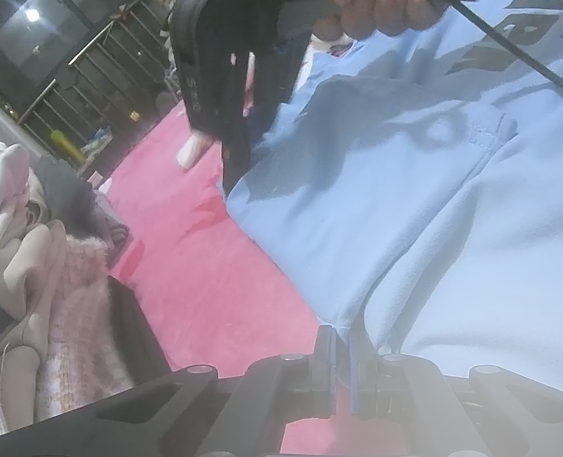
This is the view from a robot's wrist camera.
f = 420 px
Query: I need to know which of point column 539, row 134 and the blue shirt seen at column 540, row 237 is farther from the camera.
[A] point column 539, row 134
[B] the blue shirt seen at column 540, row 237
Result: [A]
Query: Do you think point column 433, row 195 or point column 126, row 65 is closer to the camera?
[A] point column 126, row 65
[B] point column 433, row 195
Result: [B]
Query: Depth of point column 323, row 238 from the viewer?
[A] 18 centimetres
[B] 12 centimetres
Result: [A]
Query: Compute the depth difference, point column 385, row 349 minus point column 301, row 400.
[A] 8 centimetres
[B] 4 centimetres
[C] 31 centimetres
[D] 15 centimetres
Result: [B]
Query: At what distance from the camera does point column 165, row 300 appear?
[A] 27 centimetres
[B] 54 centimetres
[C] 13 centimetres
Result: [A]
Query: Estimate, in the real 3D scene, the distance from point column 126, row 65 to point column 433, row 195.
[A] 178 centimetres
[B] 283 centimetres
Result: [B]
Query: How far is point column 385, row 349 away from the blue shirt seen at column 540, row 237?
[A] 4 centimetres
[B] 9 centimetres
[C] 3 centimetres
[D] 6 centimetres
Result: [D]
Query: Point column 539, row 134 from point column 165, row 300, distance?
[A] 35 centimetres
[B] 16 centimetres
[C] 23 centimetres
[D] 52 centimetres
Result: [C]
